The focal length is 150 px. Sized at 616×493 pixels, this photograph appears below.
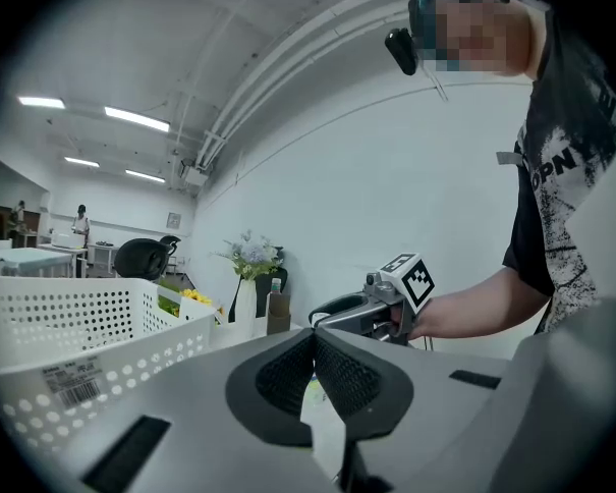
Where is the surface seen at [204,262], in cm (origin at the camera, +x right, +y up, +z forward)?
(-223.9, -32.4, 296.7)

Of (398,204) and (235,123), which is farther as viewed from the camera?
(235,123)

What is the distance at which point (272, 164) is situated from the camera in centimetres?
152.2

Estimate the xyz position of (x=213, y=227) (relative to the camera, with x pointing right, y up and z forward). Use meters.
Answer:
(-1.814, 0.372, 2.699)

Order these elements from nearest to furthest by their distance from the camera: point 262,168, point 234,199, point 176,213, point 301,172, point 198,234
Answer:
1. point 301,172
2. point 262,168
3. point 234,199
4. point 198,234
5. point 176,213

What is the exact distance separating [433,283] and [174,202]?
6702mm

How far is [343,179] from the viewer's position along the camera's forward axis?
0.91 meters

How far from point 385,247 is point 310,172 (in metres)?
0.79

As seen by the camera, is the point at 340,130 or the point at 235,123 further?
the point at 235,123

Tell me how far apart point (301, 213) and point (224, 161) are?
315.9cm

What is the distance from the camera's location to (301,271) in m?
1.04

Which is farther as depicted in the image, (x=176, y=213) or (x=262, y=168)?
(x=176, y=213)

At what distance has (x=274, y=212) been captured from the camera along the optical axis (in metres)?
1.35

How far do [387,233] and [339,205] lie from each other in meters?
0.34

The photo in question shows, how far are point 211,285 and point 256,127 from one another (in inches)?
110.79

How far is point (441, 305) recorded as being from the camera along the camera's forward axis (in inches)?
7.59

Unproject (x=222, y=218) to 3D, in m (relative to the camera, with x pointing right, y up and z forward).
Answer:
(-1.425, 0.474, 2.379)

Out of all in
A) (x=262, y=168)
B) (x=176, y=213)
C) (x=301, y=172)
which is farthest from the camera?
(x=176, y=213)

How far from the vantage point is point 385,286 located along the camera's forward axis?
21.7 centimetres

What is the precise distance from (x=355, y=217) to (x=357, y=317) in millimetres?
719

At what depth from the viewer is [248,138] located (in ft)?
7.31

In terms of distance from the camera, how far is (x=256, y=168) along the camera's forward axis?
5.820 ft

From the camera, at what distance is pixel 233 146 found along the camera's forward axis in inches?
109.54
